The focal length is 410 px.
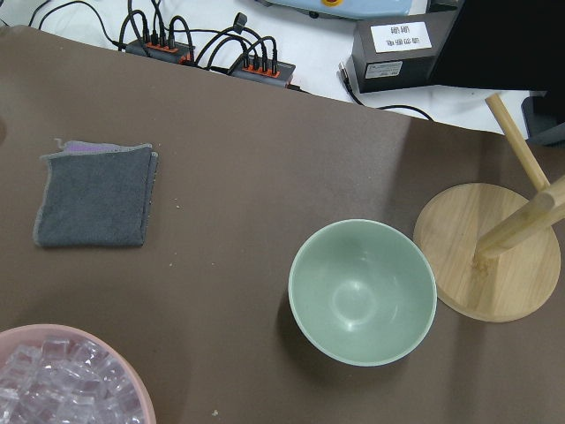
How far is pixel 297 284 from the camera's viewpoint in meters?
0.387

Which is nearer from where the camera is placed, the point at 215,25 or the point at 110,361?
the point at 110,361

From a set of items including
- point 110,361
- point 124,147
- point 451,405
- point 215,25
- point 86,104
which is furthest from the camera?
point 215,25

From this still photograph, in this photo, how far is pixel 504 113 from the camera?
1.020 ft

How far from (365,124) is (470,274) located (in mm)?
211

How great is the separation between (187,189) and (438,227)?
0.934ft

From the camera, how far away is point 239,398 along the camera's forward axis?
39.4cm

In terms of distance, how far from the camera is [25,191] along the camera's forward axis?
48.6cm

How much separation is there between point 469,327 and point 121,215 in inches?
15.31

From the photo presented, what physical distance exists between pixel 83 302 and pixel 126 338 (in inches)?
2.51

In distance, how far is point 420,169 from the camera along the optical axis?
47.7cm

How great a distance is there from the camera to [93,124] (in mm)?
515

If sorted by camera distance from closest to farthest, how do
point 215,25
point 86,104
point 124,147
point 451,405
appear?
1. point 451,405
2. point 124,147
3. point 86,104
4. point 215,25

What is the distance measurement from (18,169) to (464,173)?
1.752 feet

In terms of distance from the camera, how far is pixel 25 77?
54.7 centimetres

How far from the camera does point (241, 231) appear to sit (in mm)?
457

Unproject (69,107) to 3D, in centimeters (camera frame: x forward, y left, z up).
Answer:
(52.7, 27.7, 13.4)

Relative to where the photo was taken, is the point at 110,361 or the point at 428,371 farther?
the point at 428,371

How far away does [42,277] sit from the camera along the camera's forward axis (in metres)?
0.446

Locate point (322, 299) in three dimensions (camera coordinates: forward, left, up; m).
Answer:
(0.409, -0.039, -0.089)

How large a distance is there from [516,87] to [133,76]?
479 millimetres

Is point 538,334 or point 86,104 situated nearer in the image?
point 538,334

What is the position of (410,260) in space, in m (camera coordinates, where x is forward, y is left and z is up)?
(0.390, -0.121, -0.047)
